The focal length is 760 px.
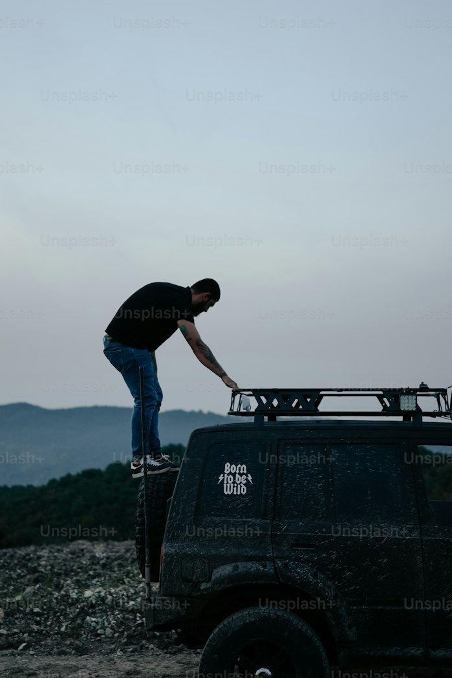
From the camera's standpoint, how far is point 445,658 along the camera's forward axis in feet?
17.4

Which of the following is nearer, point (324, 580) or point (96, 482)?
point (324, 580)

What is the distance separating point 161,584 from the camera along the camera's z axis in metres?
5.58

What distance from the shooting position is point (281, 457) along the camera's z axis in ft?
18.5

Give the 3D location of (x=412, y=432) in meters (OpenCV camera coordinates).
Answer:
(1.39, 0.70, 5.60)

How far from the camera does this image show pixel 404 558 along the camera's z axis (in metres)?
5.36

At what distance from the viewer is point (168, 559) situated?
5561 mm

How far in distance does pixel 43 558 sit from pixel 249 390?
8.80m

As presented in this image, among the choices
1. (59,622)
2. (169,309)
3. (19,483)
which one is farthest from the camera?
(19,483)

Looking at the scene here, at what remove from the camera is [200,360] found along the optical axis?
6870 mm

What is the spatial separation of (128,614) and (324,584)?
4938mm

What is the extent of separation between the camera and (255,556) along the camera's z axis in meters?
5.45

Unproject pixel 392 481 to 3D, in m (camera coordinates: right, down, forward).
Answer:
(1.22, 1.05, 5.51)

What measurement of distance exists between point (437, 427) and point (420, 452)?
0.73 feet

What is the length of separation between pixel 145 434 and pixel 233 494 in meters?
1.25

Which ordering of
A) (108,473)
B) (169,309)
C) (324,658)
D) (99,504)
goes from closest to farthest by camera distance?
(324,658)
(169,309)
(99,504)
(108,473)

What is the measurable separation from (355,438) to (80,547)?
10.5 m

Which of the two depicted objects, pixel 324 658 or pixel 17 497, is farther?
pixel 17 497

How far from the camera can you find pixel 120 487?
88.1 feet

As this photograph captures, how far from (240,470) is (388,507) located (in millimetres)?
1117

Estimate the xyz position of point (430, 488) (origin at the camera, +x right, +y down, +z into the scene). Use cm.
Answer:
(160, 117, 589)

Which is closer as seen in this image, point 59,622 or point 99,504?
point 59,622

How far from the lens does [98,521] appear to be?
2293 cm
